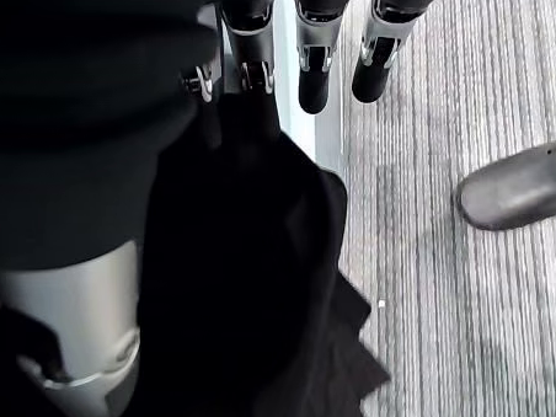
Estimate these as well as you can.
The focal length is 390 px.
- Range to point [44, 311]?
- 7.1 centimeters
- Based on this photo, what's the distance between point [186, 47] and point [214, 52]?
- 0.9 centimeters
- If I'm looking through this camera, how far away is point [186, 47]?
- 6.1 centimeters
